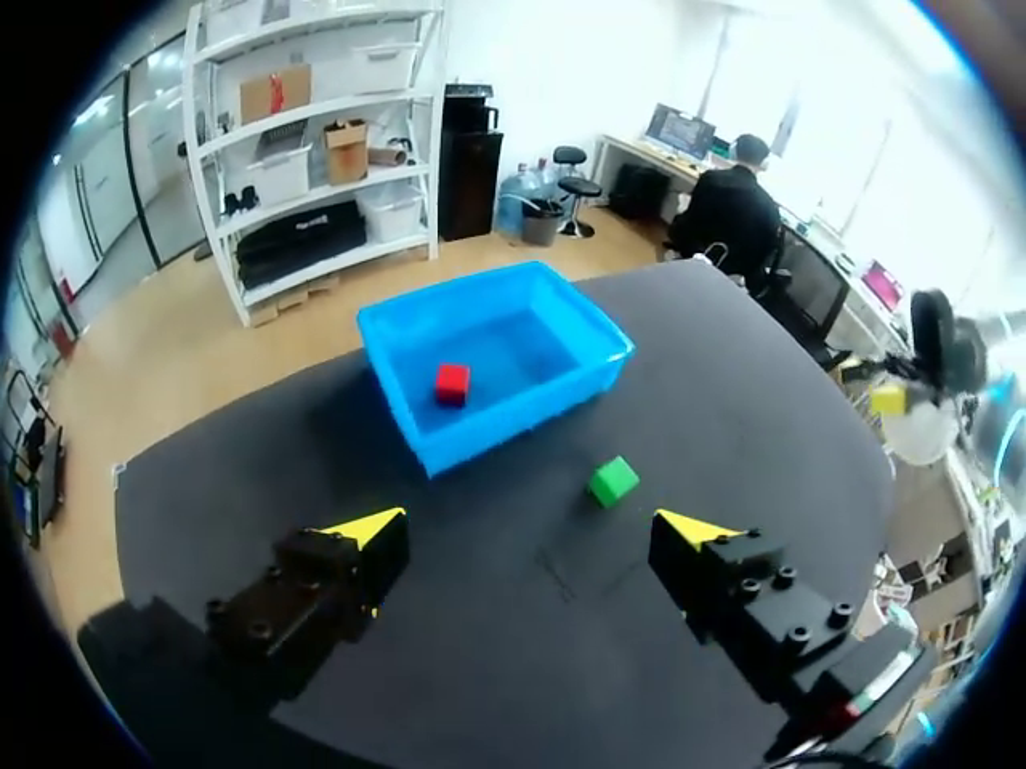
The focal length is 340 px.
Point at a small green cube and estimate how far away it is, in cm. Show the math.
Pixel: (609, 478)
Opposite edges: (594, 496), (630, 466)
Apparent size = sqrt((630 - 594)^2 + (496 - 466)^2) = 47 px
True size ≈ 4.1 cm
Depth = focal length * true size / apparent size = 340 * 4.1 / 47 = 29.7 cm
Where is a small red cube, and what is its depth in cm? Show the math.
Pixel: (452, 383)
Opposite edges: (450, 404), (455, 364)
Apparent size = sqrt((455 - 450)^2 + (404 - 364)^2) = 40 px
True size ≈ 3.8 cm
Depth = focal length * true size / apparent size = 340 * 3.8 / 40 = 32.3 cm
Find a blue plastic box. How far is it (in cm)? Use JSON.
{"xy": [513, 426], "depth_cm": 29.8}
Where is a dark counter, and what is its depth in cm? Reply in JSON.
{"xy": [754, 417], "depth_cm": 38.7}
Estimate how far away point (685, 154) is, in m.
2.041
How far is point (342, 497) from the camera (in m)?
0.255
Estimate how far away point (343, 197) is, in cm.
145.4
